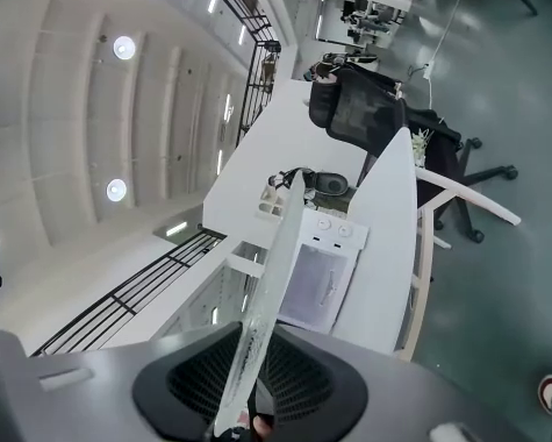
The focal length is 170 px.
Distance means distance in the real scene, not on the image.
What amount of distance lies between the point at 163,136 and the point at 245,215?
3599 mm

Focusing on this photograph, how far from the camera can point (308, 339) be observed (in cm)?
7.7

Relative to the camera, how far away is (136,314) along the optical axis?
201.1 cm

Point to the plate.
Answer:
(265, 309)

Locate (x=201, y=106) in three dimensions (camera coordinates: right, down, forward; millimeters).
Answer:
(-2359, -3872, 5103)

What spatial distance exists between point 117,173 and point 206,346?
559.1 cm

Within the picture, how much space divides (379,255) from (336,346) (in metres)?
0.514

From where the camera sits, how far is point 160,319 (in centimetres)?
212.2

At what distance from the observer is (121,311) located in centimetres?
209.7

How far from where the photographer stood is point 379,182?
68.4 centimetres

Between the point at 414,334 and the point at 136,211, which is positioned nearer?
the point at 414,334

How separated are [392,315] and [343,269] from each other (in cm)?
29.2

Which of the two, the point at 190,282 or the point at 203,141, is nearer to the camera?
the point at 190,282

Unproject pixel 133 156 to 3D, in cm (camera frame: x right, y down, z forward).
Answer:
(-380.2, -188.5, 383.2)

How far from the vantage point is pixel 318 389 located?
0.176ft

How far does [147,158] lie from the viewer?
13.932 ft

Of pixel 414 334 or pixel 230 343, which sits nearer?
pixel 230 343

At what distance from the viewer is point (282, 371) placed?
74mm
